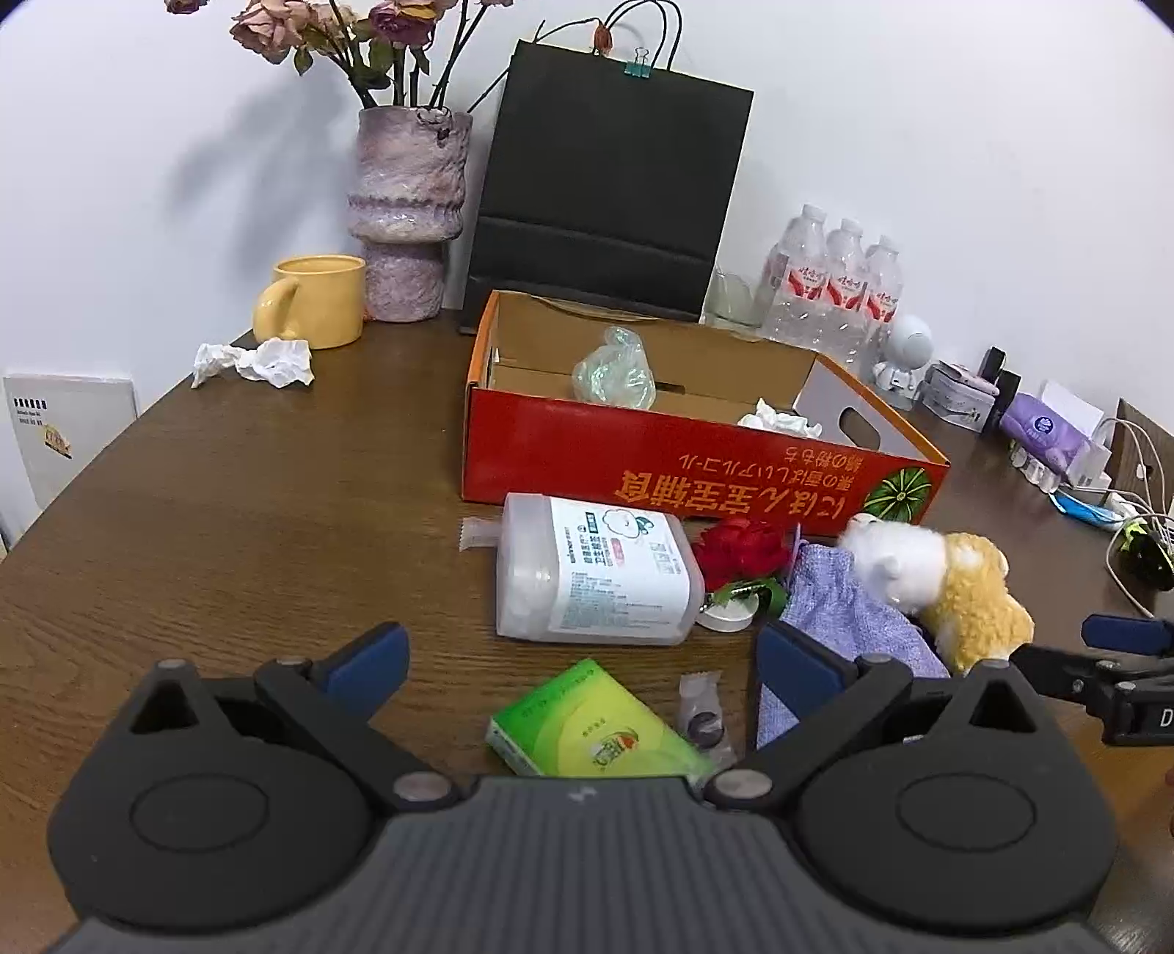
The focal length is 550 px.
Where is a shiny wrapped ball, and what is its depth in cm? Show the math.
Position in the image: (613, 371)
Edges: (580, 362), (652, 371)
Size in the image = sqrt((652 - 580)^2 + (371 - 362)^2) = 73 px
Real size: about 5.6 cm
Depth = focal length * real size / size in the image = 550 * 5.6 / 73 = 42.2 cm
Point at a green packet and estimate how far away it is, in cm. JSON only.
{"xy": [595, 727], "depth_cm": 17.9}
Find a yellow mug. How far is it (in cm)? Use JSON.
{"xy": [312, 301], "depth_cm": 44.0}
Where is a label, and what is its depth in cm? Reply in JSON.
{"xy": [595, 580], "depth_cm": 21.5}
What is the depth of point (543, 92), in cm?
44.3
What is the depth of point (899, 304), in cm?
69.0
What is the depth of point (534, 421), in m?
0.281
